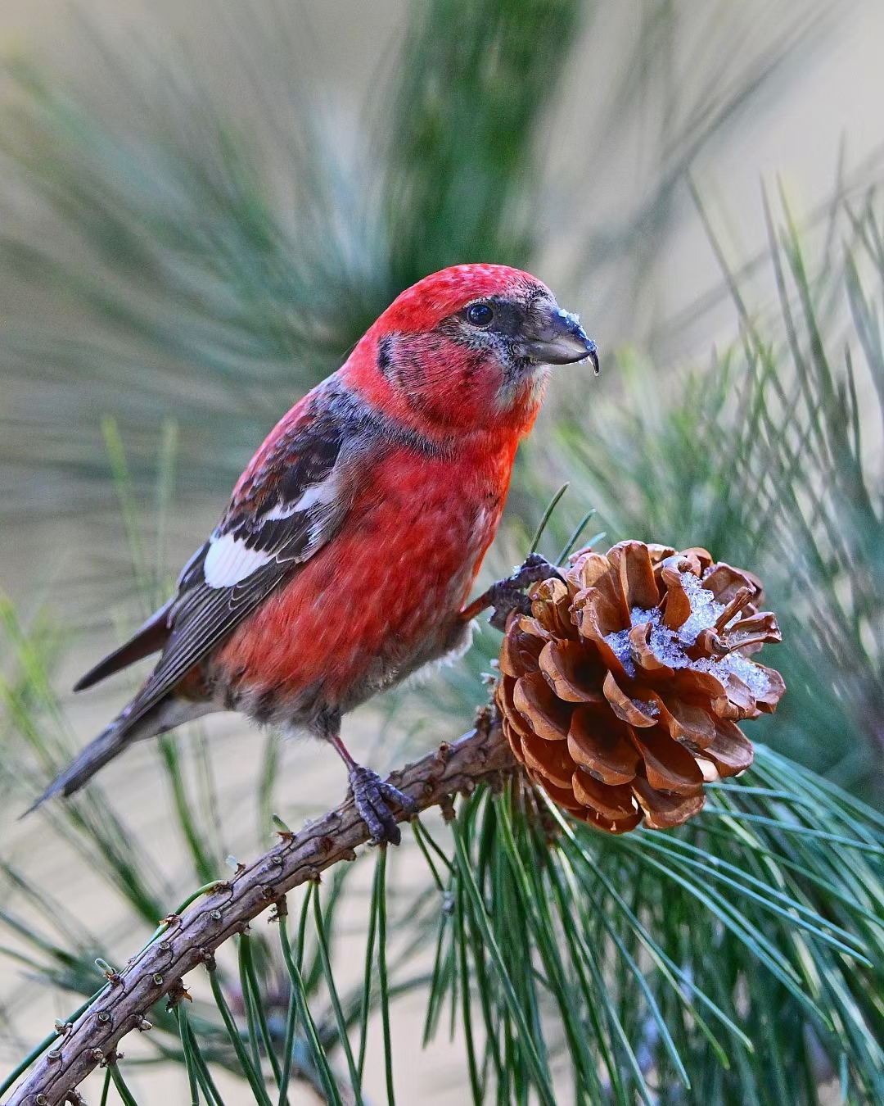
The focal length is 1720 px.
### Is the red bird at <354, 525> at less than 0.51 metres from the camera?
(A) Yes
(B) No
A

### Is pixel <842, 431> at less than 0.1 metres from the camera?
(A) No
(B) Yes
A

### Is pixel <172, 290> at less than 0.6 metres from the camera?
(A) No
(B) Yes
B

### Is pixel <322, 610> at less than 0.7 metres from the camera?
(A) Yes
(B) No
A

